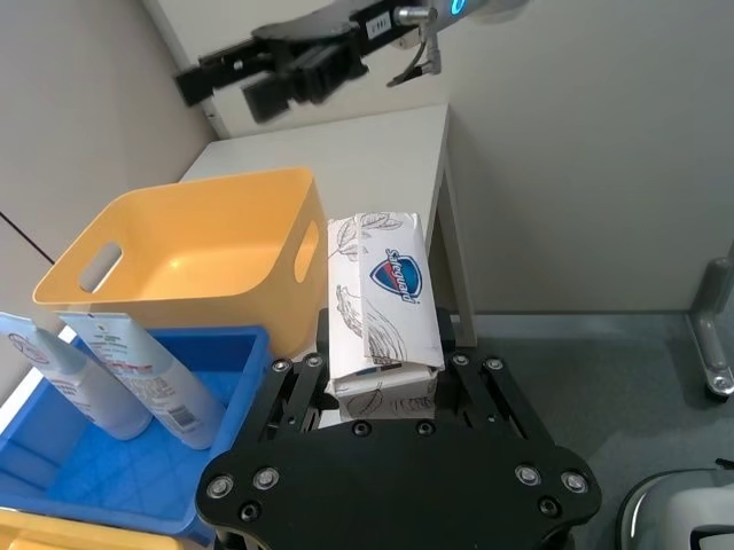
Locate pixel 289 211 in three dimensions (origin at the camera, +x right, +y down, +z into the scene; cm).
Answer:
(-8.9, -7.4, 52.3)

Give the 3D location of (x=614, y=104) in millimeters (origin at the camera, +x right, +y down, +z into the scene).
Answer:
(426, -294, 768)

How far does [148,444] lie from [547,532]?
18.08 inches

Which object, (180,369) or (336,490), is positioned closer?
(336,490)

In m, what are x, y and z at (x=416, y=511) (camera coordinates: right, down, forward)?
(0.011, 0.051, 0.096)

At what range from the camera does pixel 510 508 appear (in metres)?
0.099

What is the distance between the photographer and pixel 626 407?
1111 mm

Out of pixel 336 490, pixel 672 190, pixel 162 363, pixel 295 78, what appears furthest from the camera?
pixel 672 190

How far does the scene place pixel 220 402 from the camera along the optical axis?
0.433 metres

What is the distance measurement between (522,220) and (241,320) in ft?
2.423

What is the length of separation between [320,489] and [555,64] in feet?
2.665

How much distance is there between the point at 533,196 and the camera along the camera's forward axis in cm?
93.3

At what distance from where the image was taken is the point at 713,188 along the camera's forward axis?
0.851m

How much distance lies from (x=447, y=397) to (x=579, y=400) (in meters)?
1.163

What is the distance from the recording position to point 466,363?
0.488ft

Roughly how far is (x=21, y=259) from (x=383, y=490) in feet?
2.250

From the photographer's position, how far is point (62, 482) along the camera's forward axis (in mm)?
443

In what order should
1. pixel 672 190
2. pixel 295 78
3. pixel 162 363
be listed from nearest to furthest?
pixel 295 78
pixel 162 363
pixel 672 190

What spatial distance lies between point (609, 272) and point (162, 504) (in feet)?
3.340

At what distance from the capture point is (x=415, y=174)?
68.9cm

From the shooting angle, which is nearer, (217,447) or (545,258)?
(217,447)

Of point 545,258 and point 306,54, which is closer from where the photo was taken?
point 306,54

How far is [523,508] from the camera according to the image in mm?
99
